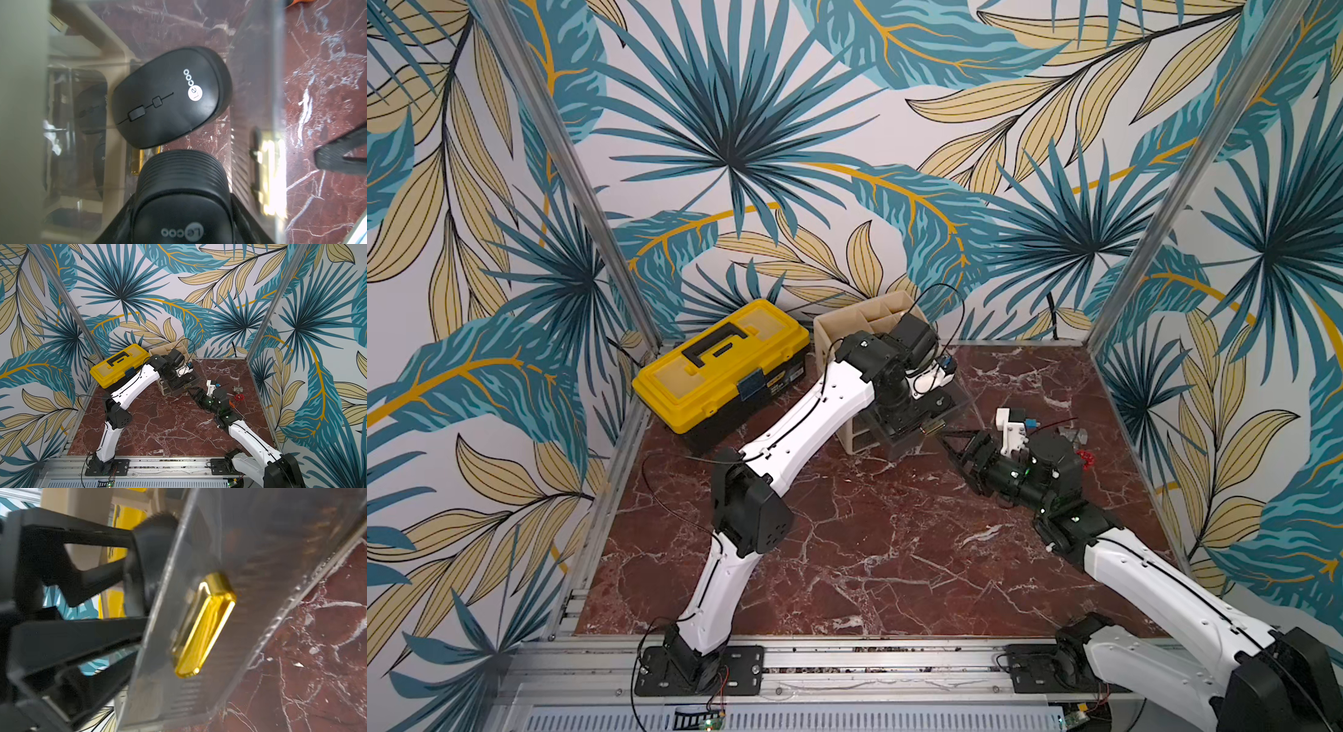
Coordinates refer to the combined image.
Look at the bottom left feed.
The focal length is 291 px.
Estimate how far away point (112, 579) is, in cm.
19.4
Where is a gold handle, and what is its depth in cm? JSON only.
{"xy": [203, 626], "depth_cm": 11.2}
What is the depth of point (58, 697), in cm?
12.9
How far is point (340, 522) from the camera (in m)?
0.107
